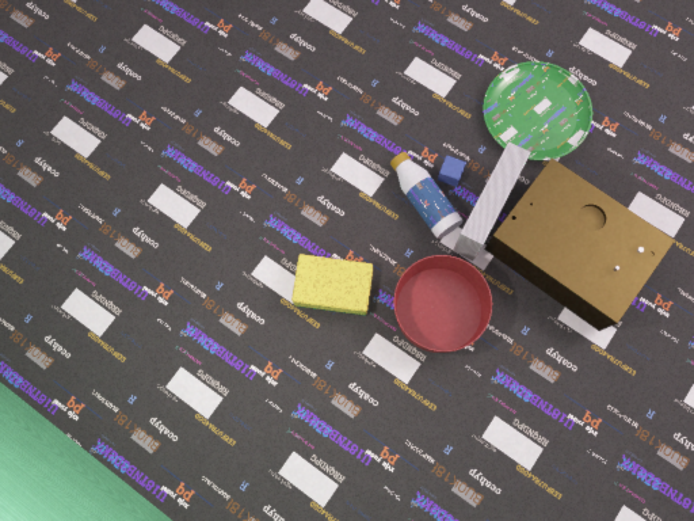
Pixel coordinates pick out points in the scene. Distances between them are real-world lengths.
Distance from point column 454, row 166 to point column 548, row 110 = 18.8 cm
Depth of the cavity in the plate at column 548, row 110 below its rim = 1.1 cm
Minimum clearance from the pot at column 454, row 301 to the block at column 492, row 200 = 2.4 cm
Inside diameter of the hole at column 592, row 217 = 3.9 cm
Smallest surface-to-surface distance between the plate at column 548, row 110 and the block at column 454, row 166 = 6.5 cm
